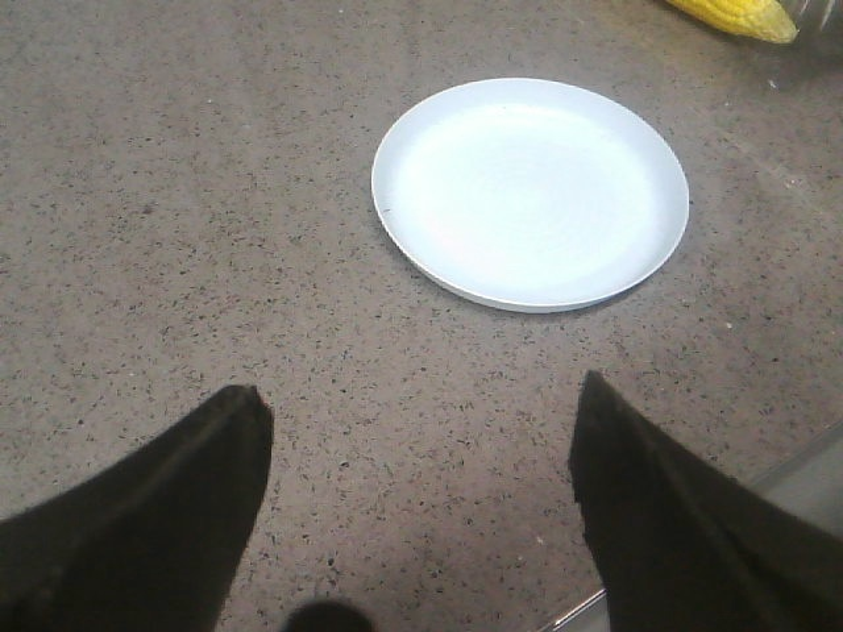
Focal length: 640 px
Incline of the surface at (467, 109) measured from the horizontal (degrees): 35°
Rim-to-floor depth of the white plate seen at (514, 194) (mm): 16mm
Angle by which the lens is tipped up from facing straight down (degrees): 33°
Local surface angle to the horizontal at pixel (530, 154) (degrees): 0°
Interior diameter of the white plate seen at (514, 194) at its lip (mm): 174mm
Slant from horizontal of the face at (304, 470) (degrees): 0°
